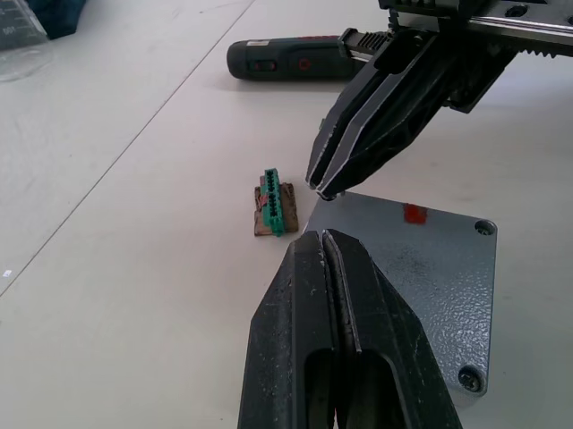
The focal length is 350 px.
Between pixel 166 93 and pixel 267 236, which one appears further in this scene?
pixel 166 93

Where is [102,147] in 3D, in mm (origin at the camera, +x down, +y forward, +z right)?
(-55, 286, -148)

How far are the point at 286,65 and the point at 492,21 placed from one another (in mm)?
193

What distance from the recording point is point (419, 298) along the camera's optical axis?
129mm

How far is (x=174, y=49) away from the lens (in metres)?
0.38

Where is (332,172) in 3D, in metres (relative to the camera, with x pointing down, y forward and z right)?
(-0.017, 0.138, 0.019)

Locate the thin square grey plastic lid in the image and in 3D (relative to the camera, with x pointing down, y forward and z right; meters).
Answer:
(421, 269), at (0.021, 0.135, 0.053)

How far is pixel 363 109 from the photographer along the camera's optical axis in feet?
0.44

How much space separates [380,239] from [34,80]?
42.7cm

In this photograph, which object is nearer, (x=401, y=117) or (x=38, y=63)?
(x=401, y=117)

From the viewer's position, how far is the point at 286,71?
11.59 inches

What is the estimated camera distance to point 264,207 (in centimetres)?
19.7

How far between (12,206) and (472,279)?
0.30 m

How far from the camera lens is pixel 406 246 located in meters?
0.14

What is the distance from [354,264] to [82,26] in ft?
1.77

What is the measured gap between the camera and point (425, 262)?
13.7 centimetres

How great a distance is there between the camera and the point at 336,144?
144 millimetres
